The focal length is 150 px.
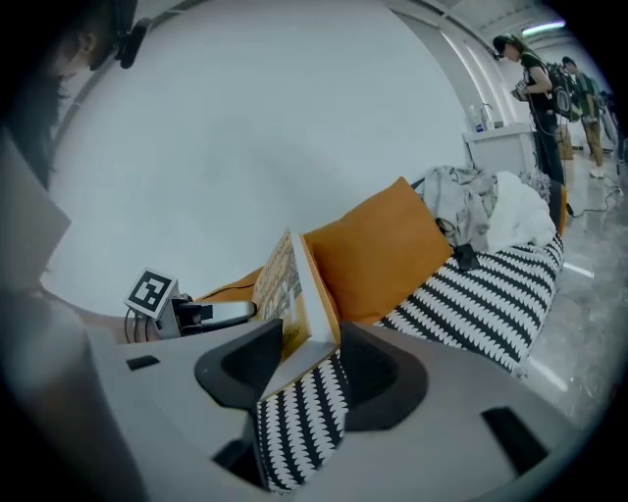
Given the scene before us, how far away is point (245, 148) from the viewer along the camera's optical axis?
1.532ft

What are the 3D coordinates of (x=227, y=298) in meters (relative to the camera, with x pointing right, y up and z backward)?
(-0.287, -0.166, -0.437)

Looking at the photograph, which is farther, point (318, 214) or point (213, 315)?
point (318, 214)

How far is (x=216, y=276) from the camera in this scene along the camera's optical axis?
0.557 metres

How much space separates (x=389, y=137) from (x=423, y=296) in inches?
27.35

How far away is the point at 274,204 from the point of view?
1.762 ft

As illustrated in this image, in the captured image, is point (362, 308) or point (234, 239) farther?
point (234, 239)

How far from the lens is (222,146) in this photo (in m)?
0.444

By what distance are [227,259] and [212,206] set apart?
217mm

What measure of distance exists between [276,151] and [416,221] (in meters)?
0.582

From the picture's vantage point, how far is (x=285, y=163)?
509 mm

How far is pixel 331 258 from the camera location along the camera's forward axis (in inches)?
17.67

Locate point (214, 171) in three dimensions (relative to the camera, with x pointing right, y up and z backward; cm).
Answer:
(-37.5, 29.4, -46.1)

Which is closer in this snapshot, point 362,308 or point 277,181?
point 362,308

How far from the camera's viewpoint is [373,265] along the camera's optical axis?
0.439 meters

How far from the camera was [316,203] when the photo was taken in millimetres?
565

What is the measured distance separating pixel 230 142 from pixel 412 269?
0.806 metres
